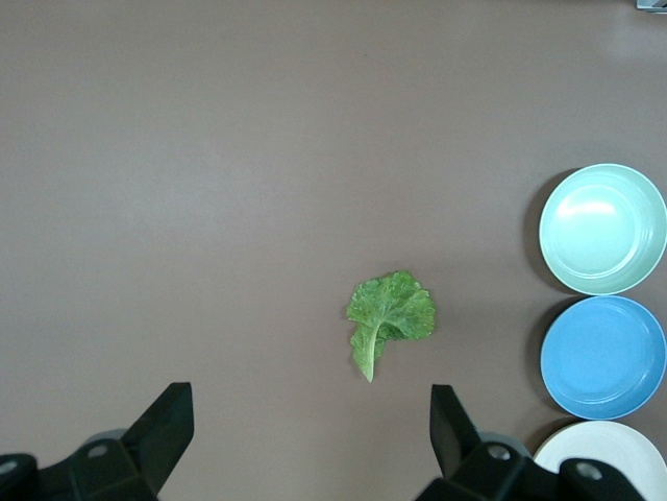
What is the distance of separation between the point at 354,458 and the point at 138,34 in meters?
0.73

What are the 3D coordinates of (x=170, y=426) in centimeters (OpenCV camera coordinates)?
(-5.5, 5.6, 13.2)

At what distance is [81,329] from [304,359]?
1.157ft

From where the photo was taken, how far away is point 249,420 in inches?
25.43

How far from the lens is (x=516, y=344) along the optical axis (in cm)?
64.4

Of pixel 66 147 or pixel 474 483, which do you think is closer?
pixel 474 483

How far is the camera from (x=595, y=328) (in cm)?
63.5

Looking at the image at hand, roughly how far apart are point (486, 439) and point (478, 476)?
0.071 feet

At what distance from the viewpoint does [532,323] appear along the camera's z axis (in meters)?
0.64

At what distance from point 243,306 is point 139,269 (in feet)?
0.56

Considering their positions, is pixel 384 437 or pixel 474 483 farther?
pixel 384 437

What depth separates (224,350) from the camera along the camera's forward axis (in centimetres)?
63.5

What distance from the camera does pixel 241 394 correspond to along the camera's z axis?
0.64 metres

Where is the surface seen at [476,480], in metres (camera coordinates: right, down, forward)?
(0.033, 0.054, 0.096)

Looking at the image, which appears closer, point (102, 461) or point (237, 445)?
point (102, 461)

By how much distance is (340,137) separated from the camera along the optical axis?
61.1 cm

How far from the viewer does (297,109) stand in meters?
0.61
